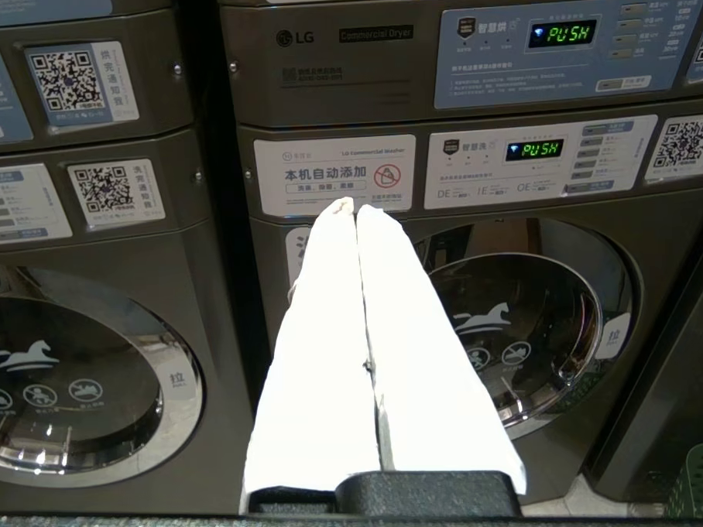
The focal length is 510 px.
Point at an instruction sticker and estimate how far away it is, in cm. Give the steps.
Pixel: (313, 172)
Opposite edges: (259, 179), (413, 173)
Span in pixels = sqrt((413 - 259)^2 + (179 - 173)^2) = 154 px
Physical span: about 19.0 cm
Distance from the camera = focal length * physical span / span in pixels = 510 * 19.0 / 154 = 62.9 cm
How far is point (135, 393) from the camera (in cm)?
86.7
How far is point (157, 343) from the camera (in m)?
0.796
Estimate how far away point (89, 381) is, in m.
0.841
